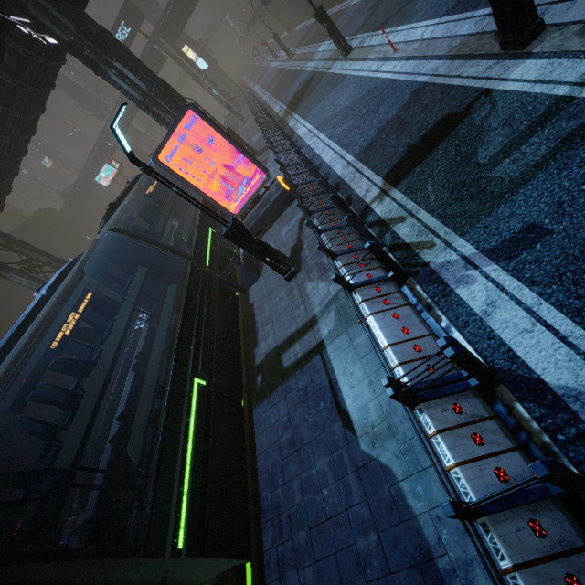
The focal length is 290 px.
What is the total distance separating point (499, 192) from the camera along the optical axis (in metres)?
5.18

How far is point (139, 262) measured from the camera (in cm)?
988

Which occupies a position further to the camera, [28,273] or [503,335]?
[28,273]

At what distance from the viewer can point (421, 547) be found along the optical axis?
3.66 meters

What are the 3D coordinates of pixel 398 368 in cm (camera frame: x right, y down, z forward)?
(153, 110, 420)

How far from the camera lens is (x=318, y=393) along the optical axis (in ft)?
20.0

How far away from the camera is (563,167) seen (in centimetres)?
456

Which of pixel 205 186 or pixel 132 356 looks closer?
pixel 132 356

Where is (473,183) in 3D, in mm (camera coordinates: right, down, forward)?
(3515, -2127, 5695)

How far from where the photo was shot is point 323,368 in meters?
6.32

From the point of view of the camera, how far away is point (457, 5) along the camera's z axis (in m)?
9.43

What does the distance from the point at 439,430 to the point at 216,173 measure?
20.8m

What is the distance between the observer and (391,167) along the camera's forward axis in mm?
7934

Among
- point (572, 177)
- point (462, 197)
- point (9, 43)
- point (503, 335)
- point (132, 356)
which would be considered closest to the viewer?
point (503, 335)

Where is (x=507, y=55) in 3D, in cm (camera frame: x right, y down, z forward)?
(492, -542, 668)

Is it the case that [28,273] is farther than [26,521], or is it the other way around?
[28,273]

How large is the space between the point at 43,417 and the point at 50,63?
2622cm

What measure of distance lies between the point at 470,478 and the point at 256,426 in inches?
197

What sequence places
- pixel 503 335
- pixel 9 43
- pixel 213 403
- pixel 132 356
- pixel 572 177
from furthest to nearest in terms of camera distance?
pixel 9 43 → pixel 132 356 → pixel 213 403 → pixel 572 177 → pixel 503 335

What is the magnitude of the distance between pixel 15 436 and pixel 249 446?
85.0 feet

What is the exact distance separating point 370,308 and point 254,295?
5.94m

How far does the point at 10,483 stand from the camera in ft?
14.3

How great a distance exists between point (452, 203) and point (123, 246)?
9.35 metres
